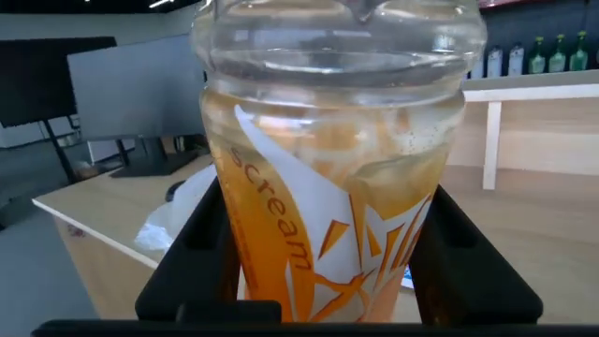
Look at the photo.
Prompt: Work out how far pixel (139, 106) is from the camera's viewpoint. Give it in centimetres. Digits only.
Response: 87.1

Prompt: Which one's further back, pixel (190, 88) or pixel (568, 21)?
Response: pixel (568, 21)

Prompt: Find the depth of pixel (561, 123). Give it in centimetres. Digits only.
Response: 47.4

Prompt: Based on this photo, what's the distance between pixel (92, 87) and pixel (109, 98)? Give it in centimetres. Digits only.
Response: 8.0

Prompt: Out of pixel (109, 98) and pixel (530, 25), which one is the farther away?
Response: pixel (530, 25)

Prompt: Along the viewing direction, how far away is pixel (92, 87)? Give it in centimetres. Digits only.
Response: 92.7

